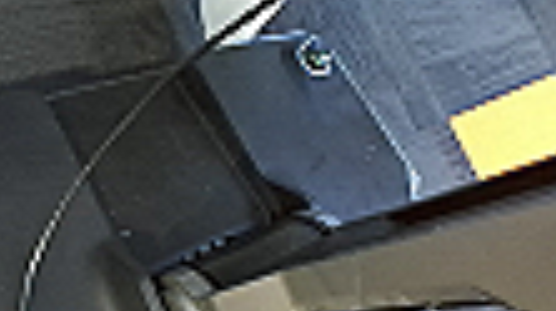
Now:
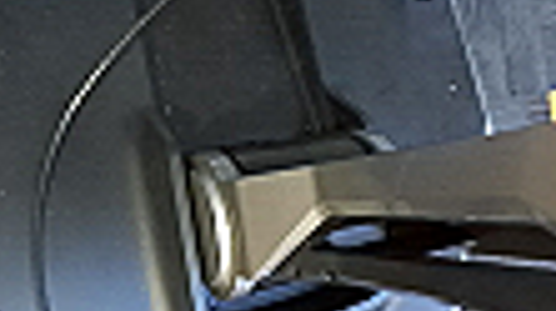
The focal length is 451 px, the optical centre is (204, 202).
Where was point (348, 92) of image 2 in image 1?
[284, 175]
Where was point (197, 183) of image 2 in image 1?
[173, 303]
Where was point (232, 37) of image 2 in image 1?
[168, 151]
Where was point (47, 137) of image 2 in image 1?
[15, 296]
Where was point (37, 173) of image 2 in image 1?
out of view
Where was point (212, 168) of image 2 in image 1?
[183, 285]
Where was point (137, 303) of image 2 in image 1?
out of view
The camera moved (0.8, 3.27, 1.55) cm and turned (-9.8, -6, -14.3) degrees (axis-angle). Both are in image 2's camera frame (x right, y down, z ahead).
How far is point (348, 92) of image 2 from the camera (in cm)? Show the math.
Match in image 1: (284, 175)
Lens distortion: small
Corrected for the turn = (284, 175) rotated by (9.8, 6, 14.3) degrees = (350, 123)
Disparity in y = 123 − 92 = 31 px
Pixels from centre = 123 − 202 = -79 px
Depth = (focal length × move down − pixels from centre × move ahead) ÷ disparity = (451 × 3.27 − (-79) × 1.55) ÷ 31 = (1474.77 − (-122.45)) ÷ 31 = 1597.22 ÷ 31 = 51.5 cm
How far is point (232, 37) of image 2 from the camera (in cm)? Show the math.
Match in image 1: (168, 151)
Lens distortion: small
Corrected for the turn = (168, 151) rotated by (9.8, 6, 14.3) degrees = (239, 70)
Disparity in y = 70 − 37 = 33 px
Pixels from centre = 70 − 202 = -132 px
Depth = (focal length × move down − pixels from centre × move ahead) ÷ disparity = (451 × 3.27 − (-132) × 1.55) ÷ 33 = (1474.77 − (-204.6)) ÷ 33 = 1679.37 ÷ 33 = 50.9 cm
